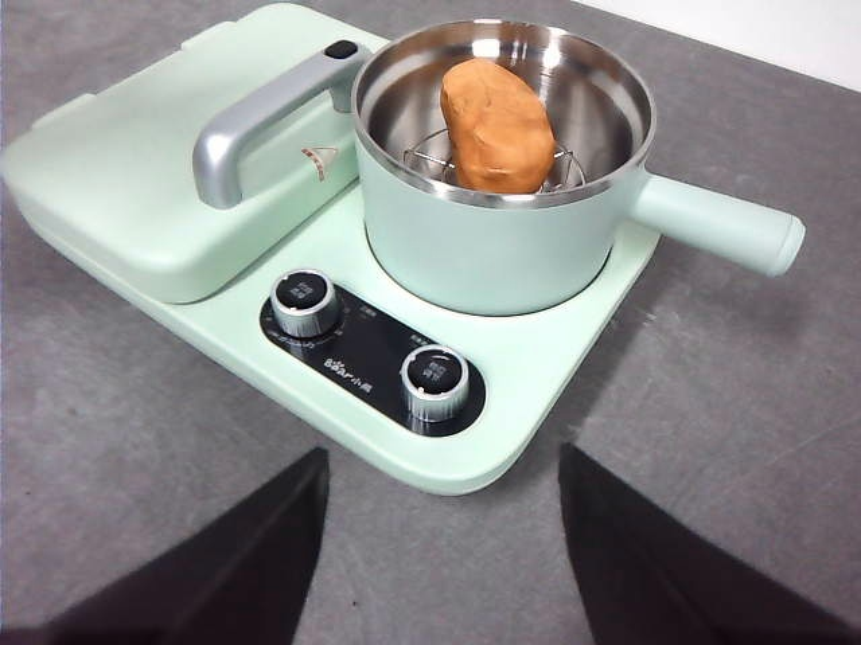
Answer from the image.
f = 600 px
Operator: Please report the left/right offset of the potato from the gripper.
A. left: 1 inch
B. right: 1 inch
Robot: B
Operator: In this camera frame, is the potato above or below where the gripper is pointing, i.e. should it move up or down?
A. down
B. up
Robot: B
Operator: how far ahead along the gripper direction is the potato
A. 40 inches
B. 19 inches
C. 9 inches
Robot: C
